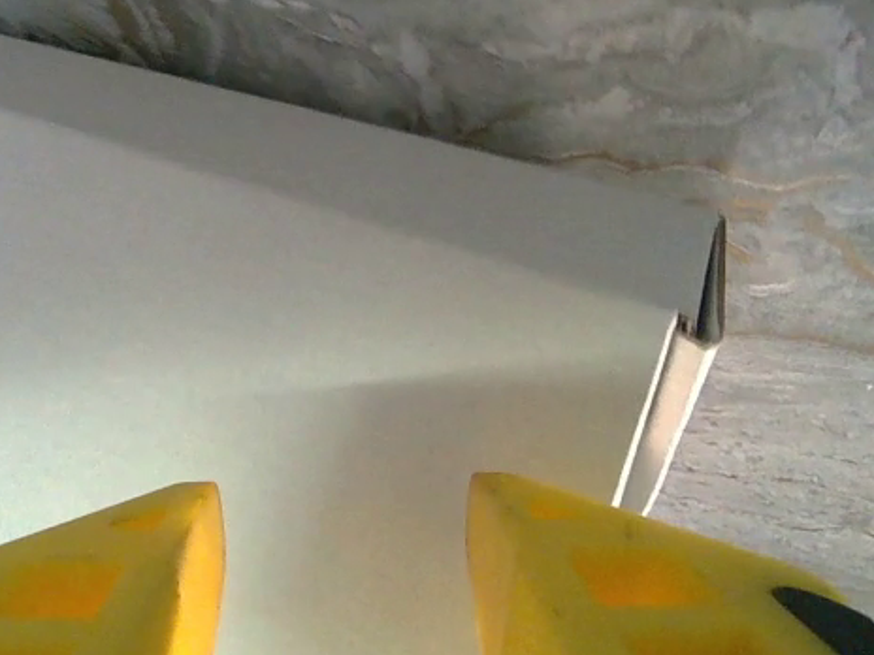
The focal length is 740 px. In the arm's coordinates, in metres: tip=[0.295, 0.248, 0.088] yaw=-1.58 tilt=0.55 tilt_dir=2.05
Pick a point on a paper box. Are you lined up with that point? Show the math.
Paper box: pixel (48, 285)
Going straight down, the gripper lands at: (429, 365)
Gap right in the image ≈ -0.075 m
Gap up in the image ≈ -0.010 m (as if seen from straight overhead; perspective puts the point's pixel above the landing spot)
Image right, in the arm's axes = (cos(yaw), sin(yaw)) = (cos(-1.58), sin(-1.58)) = (-0.009, -1.000)
Image up, in the arm's axes = (-sin(yaw), cos(yaw)) = (1.000, -0.009)
Move = gap right × image right + gap up × image up = -0.075 × (-0.009, -1.000) + (-0.010) × (1.000, -0.009) = (-0.009, 0.075) m
Goal = tip + move = (0.295, 0.248) + (-0.009, 0.075) = (0.286, 0.323) m
Distance to move = √((-0.009)² + 0.075²) = 0.076 m
Lined up (within 0.02 m)? 0.076 ≥ 0.02, so no
